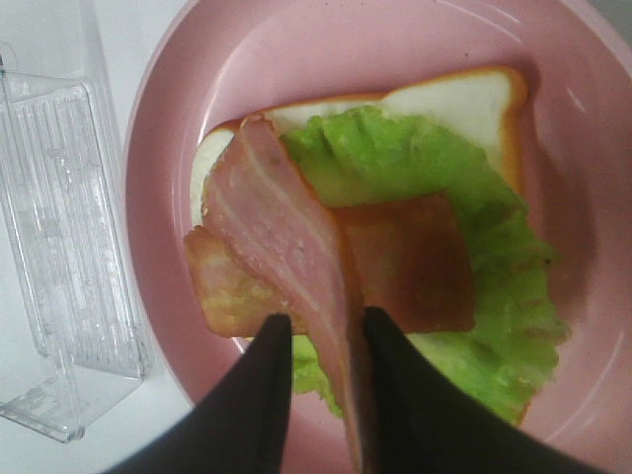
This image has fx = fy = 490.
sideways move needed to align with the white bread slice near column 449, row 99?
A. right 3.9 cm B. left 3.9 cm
A
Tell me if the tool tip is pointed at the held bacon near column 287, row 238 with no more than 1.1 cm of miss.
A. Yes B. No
B
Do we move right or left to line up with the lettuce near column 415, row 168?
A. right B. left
A
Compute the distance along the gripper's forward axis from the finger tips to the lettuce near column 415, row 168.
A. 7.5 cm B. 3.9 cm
B
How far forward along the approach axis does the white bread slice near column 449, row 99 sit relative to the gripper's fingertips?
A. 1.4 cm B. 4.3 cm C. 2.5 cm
B
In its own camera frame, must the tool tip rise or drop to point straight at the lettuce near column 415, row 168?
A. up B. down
A
